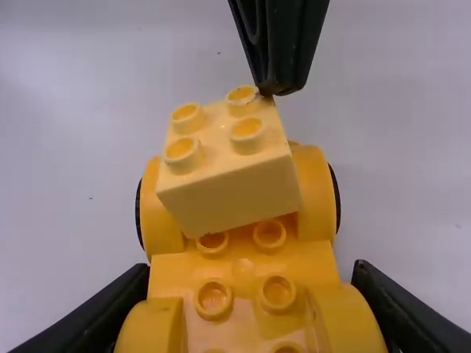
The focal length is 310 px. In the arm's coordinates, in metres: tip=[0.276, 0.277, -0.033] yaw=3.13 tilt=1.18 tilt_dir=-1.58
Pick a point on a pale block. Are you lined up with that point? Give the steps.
Pale block: pixel (231, 188)
Where the gripper would land, going straight down: (251, 280)
Offset right in the picture ≈ -0.005 m
Offset up in the picture ≈ 0.008 m
Picture right, in the arm's axes = (cos(yaw), sin(yaw)) = (cos(3.13), sin(3.13)) = (-1.000, 0.012)
Picture up, in the arm's axes = (-sin(yaw), cos(yaw)) = (-0.012, -1.000)
Move = offset right · picture right + offset up · picture up = -0.005 · (-1.000, 0.012) + 0.008 · (-0.012, -1.000) = (0.005, -0.008) m
Goal = tip + move = (0.276, 0.277) + (0.005, -0.008) = (0.281, 0.269) m
Distance to move = √(0.005² + (-0.008)²) = 0.009 m
Lined up (within 0.02 m)? 0.009 < 0.02, so yes
